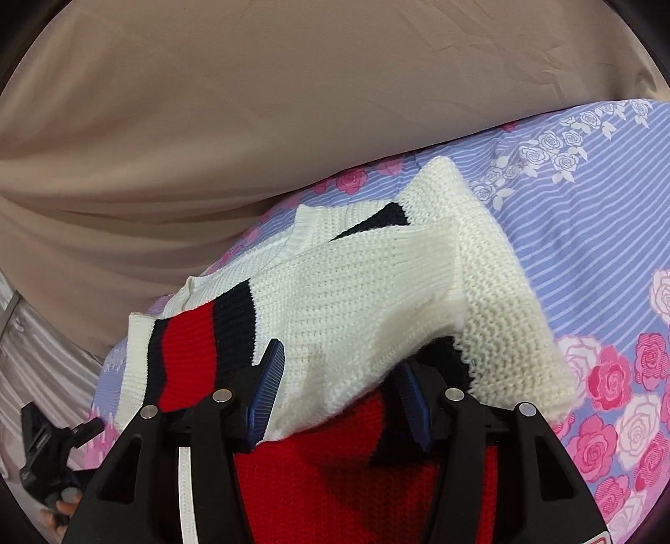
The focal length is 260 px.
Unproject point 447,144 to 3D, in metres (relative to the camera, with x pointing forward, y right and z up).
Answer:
(0.213, 0.107, 0.132)

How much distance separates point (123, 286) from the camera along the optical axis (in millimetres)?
426

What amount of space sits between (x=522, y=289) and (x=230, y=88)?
0.25 meters

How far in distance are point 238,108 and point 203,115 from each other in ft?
0.12

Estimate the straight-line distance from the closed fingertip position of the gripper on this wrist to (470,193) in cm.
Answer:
12.2

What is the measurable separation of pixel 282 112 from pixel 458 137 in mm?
168

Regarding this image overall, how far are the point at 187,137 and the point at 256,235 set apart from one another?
0.14 metres

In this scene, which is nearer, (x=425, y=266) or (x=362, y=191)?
(x=425, y=266)

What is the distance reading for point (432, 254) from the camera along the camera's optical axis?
0.420 feet

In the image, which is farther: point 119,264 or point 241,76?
point 119,264

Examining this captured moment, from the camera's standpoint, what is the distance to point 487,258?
0.12 m

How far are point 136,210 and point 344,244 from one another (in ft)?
1.07

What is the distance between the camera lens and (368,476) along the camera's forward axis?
9.7 centimetres

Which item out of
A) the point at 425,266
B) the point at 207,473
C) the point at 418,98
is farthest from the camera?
the point at 418,98

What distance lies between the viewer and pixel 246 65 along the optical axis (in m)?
0.14

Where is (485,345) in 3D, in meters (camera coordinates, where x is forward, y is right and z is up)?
(0.101, 0.067, -0.030)

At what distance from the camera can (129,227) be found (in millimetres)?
311

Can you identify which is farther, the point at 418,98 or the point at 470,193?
the point at 418,98

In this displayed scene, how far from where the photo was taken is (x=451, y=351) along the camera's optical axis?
0.368 feet

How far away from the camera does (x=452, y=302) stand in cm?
11.1

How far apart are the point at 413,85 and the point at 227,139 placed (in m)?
0.17

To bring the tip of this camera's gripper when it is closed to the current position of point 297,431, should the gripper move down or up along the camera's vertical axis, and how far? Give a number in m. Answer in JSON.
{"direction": "down", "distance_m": 0.050}

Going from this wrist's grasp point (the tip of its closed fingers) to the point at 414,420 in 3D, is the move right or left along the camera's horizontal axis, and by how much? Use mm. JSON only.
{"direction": "right", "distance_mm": 26}

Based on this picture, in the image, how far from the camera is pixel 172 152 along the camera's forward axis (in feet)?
0.66

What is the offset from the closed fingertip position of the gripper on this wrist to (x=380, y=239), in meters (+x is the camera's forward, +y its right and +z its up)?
(0.014, 0.023, 0.059)

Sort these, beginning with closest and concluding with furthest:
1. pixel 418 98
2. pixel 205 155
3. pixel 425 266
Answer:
pixel 425 266 < pixel 418 98 < pixel 205 155

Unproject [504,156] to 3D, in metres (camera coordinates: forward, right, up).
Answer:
(0.164, 0.137, 0.101)
